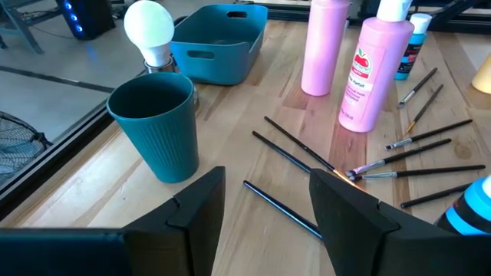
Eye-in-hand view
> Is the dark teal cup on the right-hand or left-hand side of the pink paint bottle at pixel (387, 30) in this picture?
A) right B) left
B
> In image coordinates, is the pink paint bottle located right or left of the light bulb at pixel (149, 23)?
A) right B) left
A
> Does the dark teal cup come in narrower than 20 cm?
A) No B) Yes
B
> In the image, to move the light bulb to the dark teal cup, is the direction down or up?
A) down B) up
A
